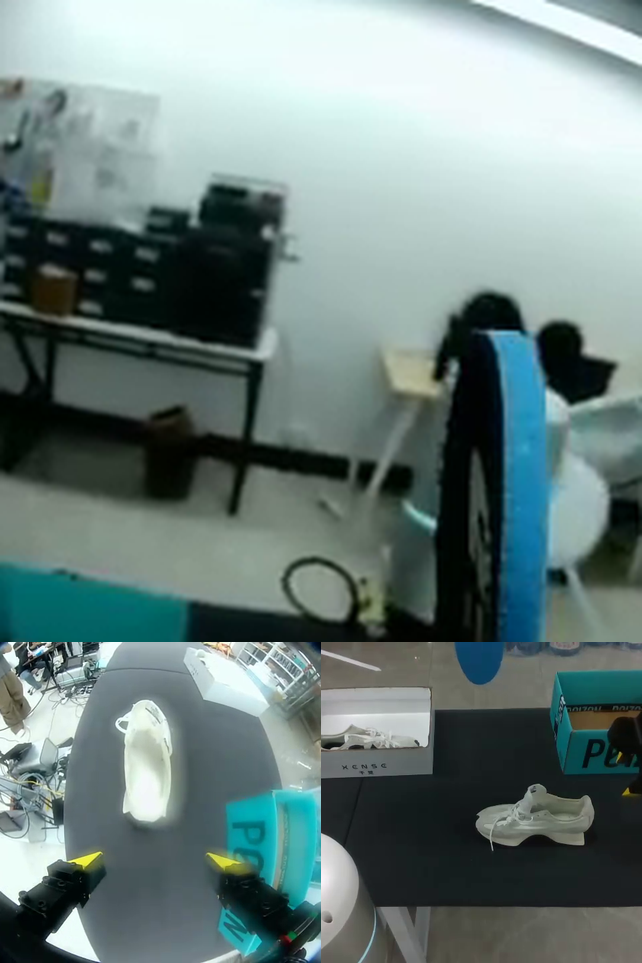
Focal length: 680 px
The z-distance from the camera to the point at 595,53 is ten feet.
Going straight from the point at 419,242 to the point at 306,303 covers two feet.
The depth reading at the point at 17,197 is eleven feet.
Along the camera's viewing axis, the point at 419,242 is eleven feet out.
